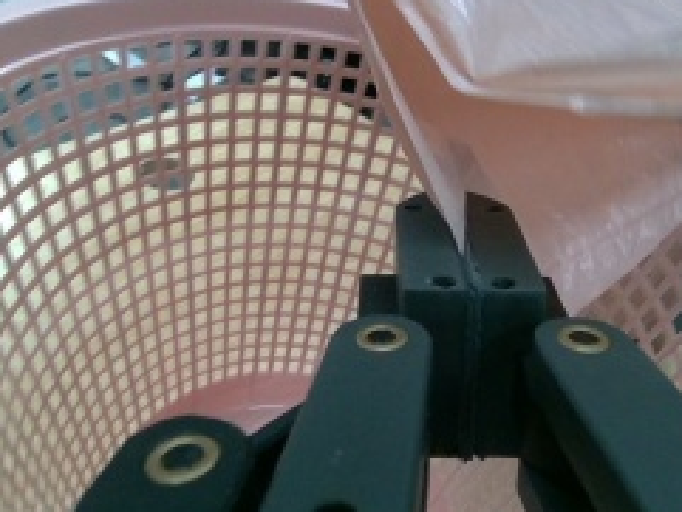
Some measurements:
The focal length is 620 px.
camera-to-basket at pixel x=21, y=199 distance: 9.4 inches
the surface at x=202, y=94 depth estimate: 10.8 inches
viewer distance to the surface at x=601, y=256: 6.1 inches
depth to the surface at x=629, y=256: 6.1 inches
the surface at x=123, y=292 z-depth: 11.8 inches
